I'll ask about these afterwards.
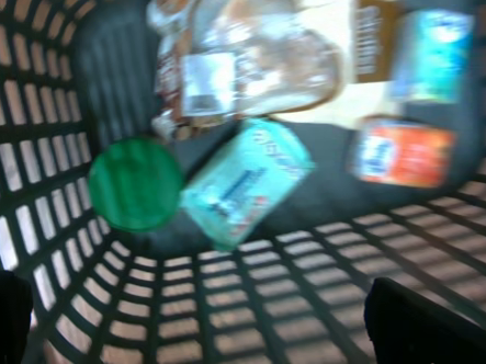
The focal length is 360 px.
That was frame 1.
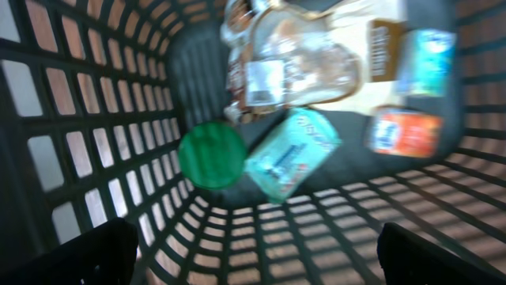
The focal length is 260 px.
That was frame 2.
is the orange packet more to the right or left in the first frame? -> right
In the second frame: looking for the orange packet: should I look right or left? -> right
